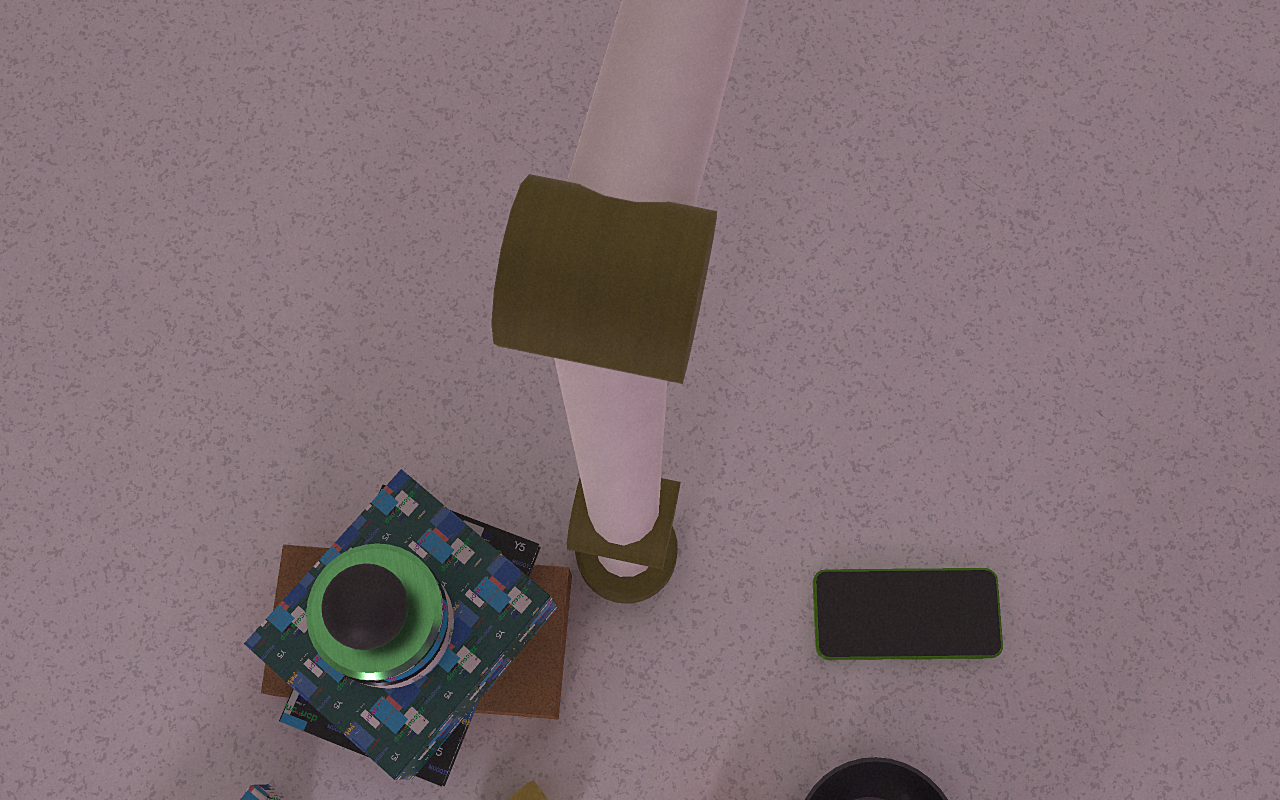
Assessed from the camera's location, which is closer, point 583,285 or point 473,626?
point 583,285

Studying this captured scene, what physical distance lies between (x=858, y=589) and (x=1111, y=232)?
1.226 ft

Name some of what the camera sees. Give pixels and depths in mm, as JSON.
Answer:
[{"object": "phone", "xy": [907, 614], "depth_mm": 1042}]

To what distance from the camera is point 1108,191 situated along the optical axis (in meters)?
1.14

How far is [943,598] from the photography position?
3.427 feet

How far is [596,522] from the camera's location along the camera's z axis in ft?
2.74

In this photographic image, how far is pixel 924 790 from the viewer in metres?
0.99

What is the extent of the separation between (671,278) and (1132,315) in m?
0.79

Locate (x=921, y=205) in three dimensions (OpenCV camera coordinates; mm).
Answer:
(236, -163, 1139)

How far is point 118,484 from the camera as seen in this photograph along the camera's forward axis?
1.08 m

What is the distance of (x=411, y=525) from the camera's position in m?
0.93

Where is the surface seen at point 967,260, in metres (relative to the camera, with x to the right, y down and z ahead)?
(0.272, -0.116, 1.126)

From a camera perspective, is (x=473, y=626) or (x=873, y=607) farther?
(x=873, y=607)

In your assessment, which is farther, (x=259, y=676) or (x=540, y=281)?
(x=259, y=676)

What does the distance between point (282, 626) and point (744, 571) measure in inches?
13.93

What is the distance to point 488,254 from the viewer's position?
1128 millimetres

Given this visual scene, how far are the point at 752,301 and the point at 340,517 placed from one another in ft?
1.23

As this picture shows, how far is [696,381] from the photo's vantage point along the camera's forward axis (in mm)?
1099
